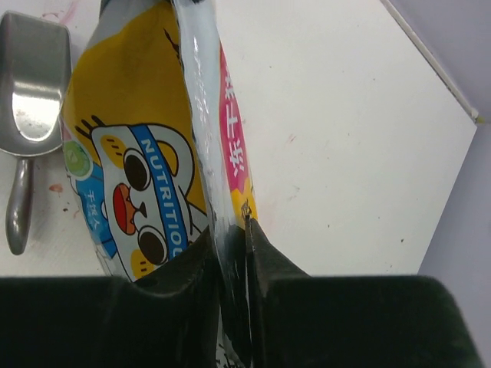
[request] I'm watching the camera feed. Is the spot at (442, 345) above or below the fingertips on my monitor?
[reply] below
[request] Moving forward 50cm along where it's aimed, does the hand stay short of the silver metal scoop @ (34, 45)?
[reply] no
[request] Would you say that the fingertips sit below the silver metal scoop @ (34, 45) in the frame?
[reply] yes
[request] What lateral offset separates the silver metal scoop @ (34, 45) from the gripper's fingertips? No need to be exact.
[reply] left by 21cm
